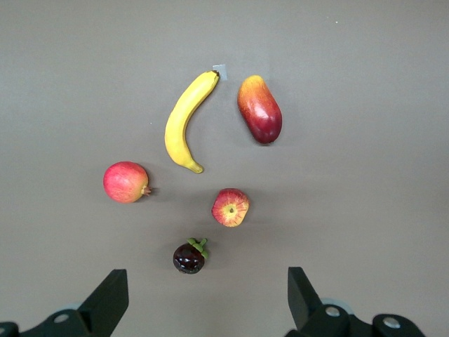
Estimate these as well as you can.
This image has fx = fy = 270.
Q1. If the picture were mirrored top-to-bottom, would the apple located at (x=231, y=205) then sit nearer the bottom edge than the banana?
A1. No.

Q2. If each object's y is its pixel distance from the top edge of the image, which is nearer zero, the apple or the banana?
A2. The banana.

